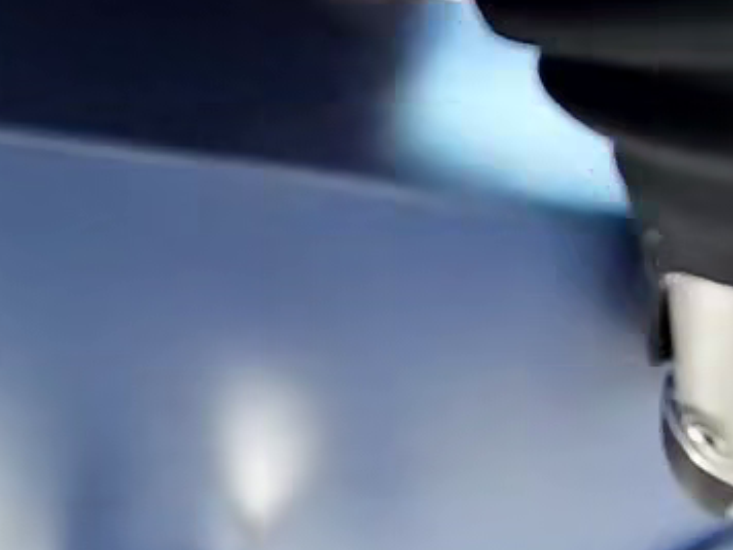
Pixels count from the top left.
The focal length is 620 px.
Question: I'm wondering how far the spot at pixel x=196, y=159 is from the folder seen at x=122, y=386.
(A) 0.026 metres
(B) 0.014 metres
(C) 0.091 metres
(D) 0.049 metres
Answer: D

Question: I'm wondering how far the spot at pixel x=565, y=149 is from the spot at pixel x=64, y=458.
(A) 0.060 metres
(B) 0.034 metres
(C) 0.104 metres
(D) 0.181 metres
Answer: C

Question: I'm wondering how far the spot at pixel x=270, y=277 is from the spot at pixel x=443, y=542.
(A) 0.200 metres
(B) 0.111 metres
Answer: B

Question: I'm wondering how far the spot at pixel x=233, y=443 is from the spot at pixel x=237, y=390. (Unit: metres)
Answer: 0.018 metres

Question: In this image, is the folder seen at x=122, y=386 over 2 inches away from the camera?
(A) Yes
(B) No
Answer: A

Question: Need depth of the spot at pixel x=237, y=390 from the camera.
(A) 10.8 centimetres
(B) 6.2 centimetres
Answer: A

